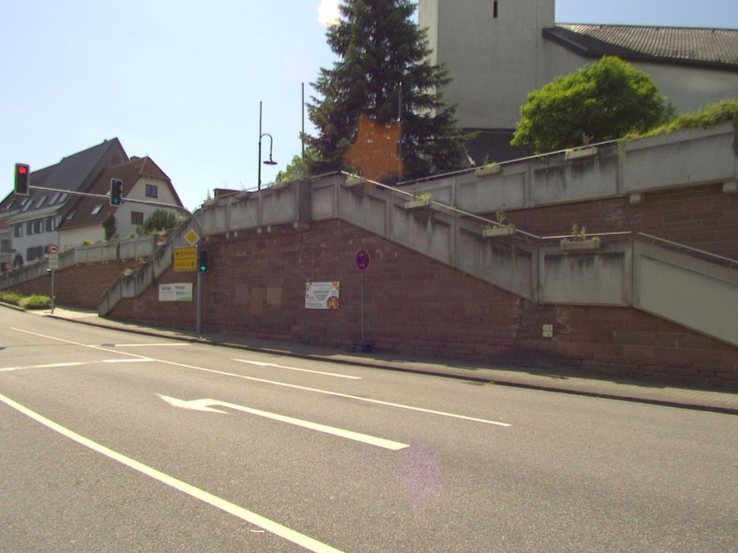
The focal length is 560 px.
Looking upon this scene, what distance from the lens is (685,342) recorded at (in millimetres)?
10866

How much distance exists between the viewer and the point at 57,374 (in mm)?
10932

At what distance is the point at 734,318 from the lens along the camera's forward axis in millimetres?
10229

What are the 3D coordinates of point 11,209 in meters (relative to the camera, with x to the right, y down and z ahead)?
(-45.40, -8.28, 68.83)

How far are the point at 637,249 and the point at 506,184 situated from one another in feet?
18.6

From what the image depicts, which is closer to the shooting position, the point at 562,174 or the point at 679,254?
the point at 679,254

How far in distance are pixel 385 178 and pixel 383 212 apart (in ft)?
23.6

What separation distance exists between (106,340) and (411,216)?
1363cm

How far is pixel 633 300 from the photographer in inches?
450

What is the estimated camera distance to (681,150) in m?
13.2

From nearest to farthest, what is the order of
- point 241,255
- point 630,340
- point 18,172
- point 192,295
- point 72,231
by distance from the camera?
point 630,340 → point 18,172 → point 241,255 → point 192,295 → point 72,231

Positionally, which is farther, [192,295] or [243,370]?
[192,295]

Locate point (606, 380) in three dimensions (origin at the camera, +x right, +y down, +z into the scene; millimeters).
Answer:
(4679, 2011, 11490)

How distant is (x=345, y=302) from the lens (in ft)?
57.0

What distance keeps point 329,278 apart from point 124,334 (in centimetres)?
1217

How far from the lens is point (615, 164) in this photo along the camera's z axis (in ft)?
47.5

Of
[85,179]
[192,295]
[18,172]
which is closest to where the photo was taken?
[18,172]

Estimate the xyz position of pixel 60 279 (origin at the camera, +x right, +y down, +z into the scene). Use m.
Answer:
(-24.74, 0.23, 43.69)

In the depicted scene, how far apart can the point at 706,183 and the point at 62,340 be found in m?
21.0

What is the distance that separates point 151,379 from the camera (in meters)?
10.3

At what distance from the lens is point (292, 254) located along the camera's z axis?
63.7ft

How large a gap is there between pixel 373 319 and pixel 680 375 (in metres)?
7.99

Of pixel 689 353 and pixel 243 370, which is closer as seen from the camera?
pixel 689 353
